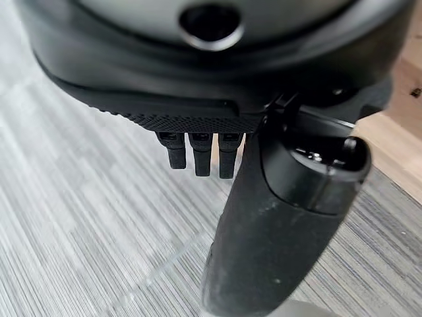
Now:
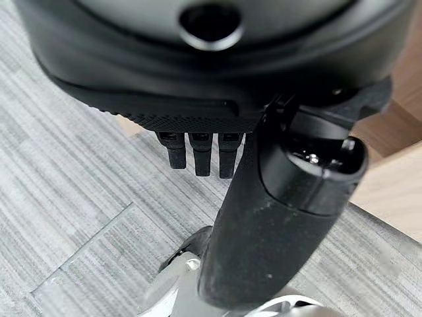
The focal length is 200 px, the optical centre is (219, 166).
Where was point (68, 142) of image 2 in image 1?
[149, 167]
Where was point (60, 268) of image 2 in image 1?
[138, 287]
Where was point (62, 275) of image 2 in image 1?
[140, 294]
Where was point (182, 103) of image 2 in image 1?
on the gripper
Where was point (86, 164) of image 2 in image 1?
[164, 188]
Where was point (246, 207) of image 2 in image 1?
on the gripper
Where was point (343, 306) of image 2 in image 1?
out of view
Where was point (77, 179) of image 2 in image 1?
[155, 202]
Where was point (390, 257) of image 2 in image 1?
out of view
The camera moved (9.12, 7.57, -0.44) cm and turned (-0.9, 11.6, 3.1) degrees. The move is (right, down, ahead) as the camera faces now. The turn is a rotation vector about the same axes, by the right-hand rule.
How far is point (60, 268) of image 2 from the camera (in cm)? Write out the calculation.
Same point in image 1: (138, 287)
Lens distortion: small
With the camera's turn undone = (138, 287) rotated by (0.9, -11.6, -3.1) degrees = (95, 301)
Parallax in x = 95 - 60 = 35 px
Pixels from centre = 95 - 219 = -124 px
Depth = (focal length * move right - pixels from centre * move ahead) / parallax = (200 * 9.12 - (-124) * (-0.44)) / 35 = (1824 - 54.56) / 35 = 1769.44 / 35 = 50.6 cm
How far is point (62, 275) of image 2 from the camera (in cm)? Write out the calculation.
Same point in image 1: (140, 294)
Lens distortion: small
With the camera's turn undone = (140, 294) rotated by (0.9, -11.6, -3.1) degrees = (98, 308)
Parallax in x = 98 - 62 = 36 px
Pixels from centre = 98 - 219 = -121 px
Depth = (focal length * move right - pixels from centre * move ahead) / parallax = (200 * 9.12 - (-121) * (-0.44)) / 36 = (1824 - 53.24) / 36 = 1770.76 / 36 = 49.2 cm
